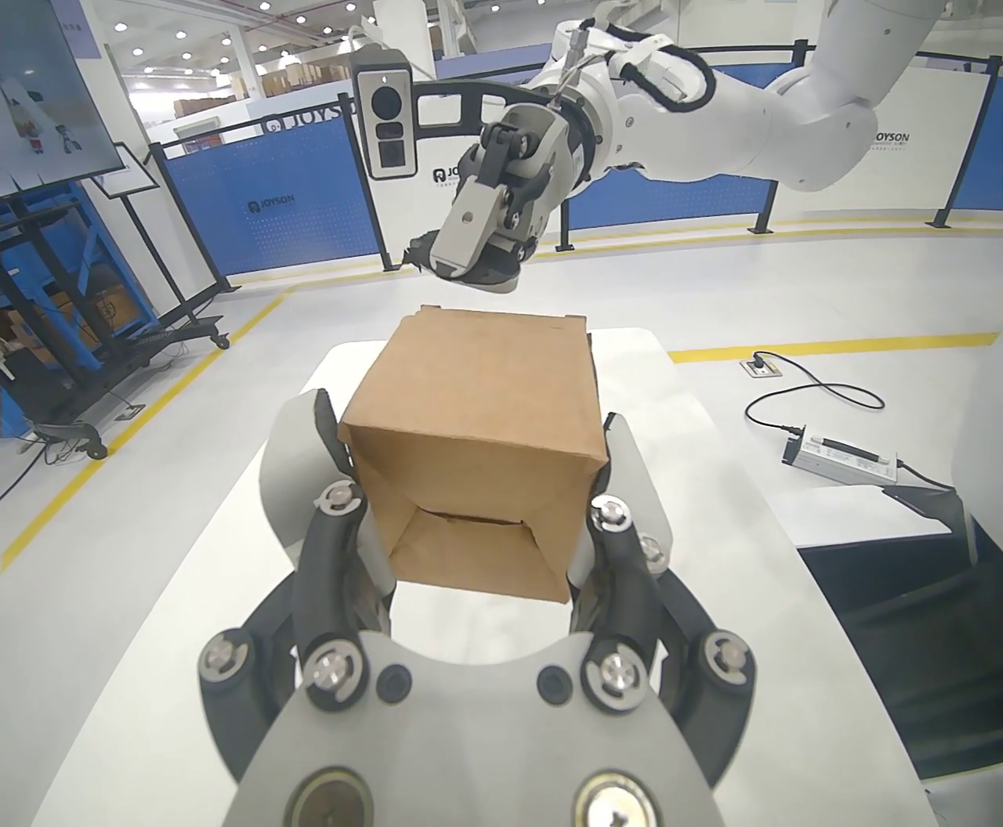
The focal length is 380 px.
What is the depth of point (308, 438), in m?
0.09
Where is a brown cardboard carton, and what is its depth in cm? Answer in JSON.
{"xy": [479, 377], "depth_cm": 12.6}
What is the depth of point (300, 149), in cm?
252.3
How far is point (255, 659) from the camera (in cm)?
6.5
